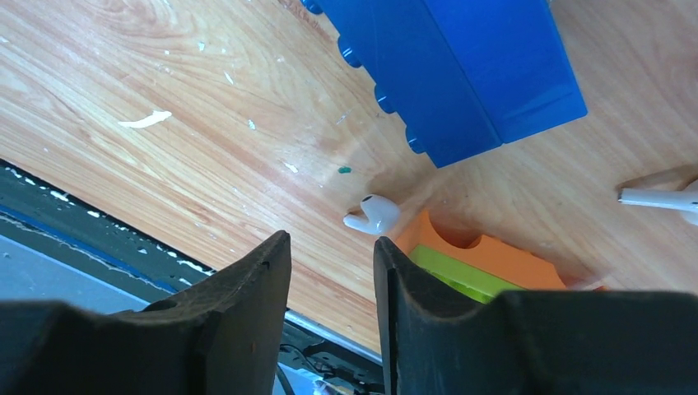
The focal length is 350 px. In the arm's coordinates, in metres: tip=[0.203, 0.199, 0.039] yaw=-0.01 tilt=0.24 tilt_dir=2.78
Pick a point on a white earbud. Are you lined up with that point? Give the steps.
White earbud: pixel (381, 210)
Spot straight below the gripper: (345, 195)
Gap right in the image ≈ 0.018 m
Gap up in the image ≈ -0.001 m
Image right, in the arm's axes = (cos(yaw), sin(yaw)) = (cos(-0.01), sin(-0.01)) = (1.000, -0.010)
Image up, in the arm's axes = (-sin(yaw), cos(yaw)) = (0.010, 1.000)
Move = gap right · image right + gap up · image up = 0.018 · (1.000, -0.010) + (-0.001) · (0.010, 1.000) = (0.018, -0.001) m
New position = tip + move = (0.203, 0.199) + (0.018, -0.001) = (0.221, 0.198) m
Distance to move = √(0.018² + (-0.001)²) = 0.018 m
Lined up (within 0.02 m)? 0.018 < 0.02, so yes
